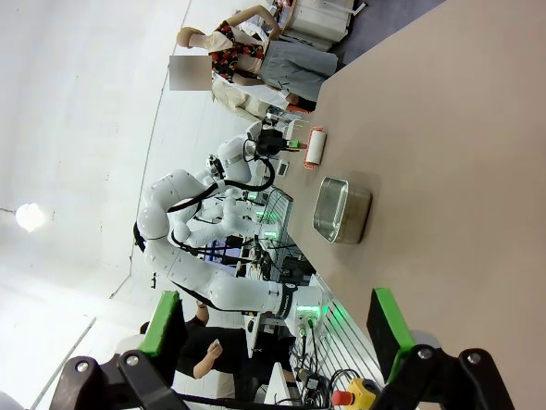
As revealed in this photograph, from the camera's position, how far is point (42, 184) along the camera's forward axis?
407.2 centimetres

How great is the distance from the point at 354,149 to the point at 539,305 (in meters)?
0.60

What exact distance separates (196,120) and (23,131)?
265.6cm

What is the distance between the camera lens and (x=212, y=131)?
476.7 centimetres

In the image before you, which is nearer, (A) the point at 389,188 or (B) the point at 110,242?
(A) the point at 389,188

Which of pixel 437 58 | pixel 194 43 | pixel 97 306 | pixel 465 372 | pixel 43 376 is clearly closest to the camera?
pixel 465 372

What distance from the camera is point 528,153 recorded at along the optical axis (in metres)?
0.27

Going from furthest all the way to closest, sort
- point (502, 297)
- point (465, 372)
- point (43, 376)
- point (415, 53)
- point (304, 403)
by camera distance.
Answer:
point (43, 376) > point (304, 403) > point (415, 53) > point (502, 297) > point (465, 372)

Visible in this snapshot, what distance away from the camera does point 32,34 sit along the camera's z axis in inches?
139.44

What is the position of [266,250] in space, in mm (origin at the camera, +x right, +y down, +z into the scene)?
(-42, 313, 2298)

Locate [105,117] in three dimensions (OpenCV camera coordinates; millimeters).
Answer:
(-2371, -1247, 4236)

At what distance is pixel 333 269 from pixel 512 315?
1.630 ft

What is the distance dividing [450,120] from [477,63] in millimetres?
94

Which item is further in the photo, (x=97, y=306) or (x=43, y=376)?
(x=97, y=306)

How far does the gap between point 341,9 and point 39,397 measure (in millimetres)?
5694

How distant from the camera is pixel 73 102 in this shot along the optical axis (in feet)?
13.21

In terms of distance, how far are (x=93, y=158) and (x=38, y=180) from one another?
95.0cm

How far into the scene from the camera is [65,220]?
4.28m

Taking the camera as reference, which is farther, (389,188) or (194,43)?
(194,43)

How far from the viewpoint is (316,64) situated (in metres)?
2.27

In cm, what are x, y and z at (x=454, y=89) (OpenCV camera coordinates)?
(26.2, -16.9, 41.5)

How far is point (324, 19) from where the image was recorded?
4051 millimetres

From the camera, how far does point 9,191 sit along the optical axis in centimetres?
388.9
